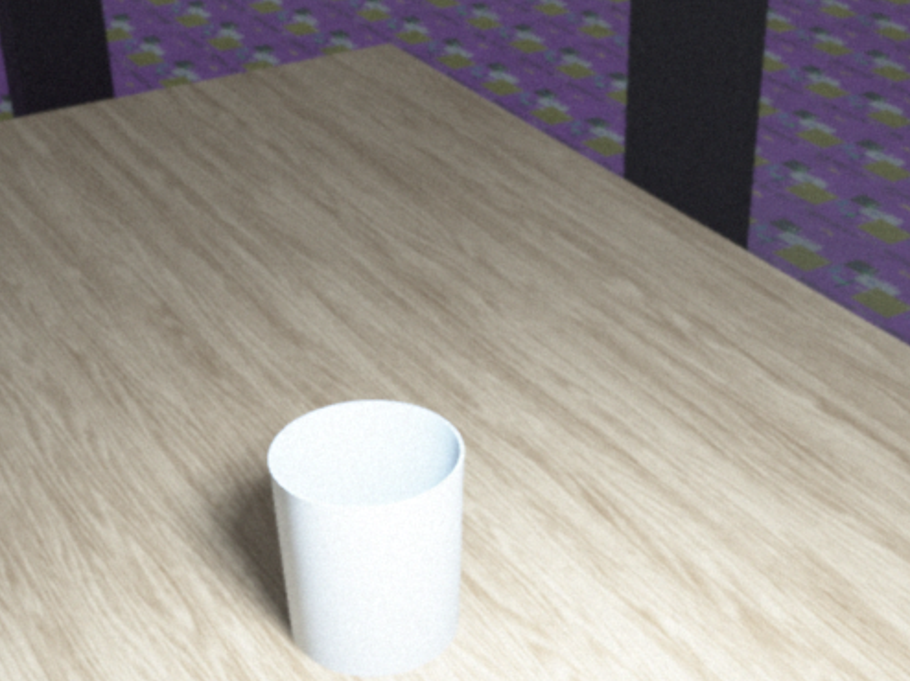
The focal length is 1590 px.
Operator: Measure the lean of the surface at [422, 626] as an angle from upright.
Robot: 2 deg
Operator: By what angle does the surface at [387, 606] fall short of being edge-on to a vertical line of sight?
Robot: 2 deg
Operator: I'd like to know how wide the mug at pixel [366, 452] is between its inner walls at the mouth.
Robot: 9 centimeters
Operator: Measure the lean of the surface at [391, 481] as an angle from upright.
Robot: 2 deg
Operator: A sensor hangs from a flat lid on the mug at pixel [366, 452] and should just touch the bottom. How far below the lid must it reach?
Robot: 10 centimeters
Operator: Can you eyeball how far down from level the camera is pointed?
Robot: 30 deg
